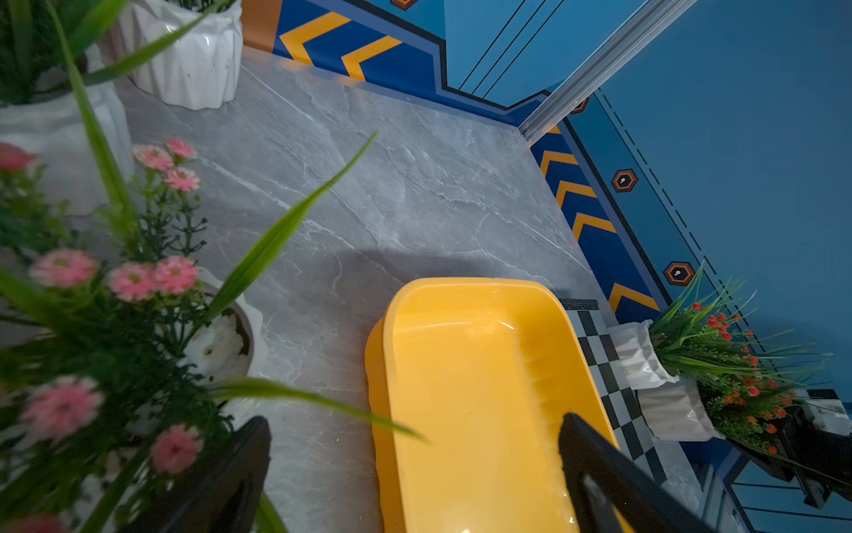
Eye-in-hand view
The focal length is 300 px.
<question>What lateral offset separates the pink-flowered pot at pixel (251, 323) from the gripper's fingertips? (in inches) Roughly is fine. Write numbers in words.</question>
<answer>Left three inches.</answer>
